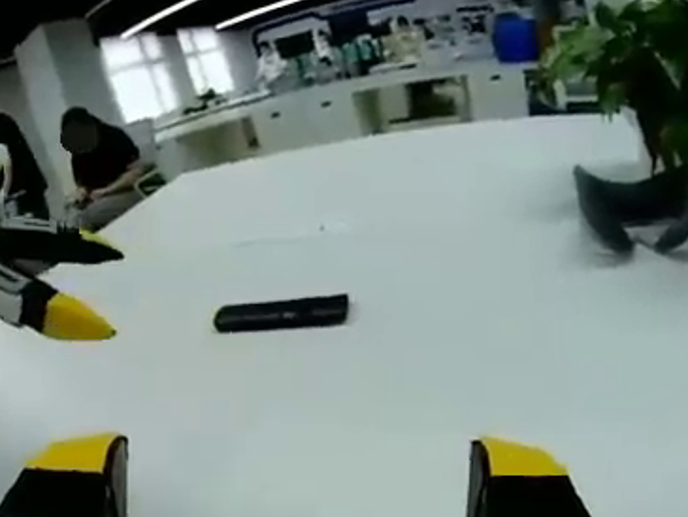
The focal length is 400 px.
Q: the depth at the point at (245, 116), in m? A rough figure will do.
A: The point at (245, 116) sits about 2.64 m away.
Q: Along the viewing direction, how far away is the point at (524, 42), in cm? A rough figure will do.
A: I'd say 227 cm.
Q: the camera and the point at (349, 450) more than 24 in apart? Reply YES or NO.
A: NO.
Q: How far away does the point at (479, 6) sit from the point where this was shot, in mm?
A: Approximately 4084 mm.
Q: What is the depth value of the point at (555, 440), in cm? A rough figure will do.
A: The point at (555, 440) sits about 23 cm away.
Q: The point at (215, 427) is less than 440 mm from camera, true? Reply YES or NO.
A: YES.
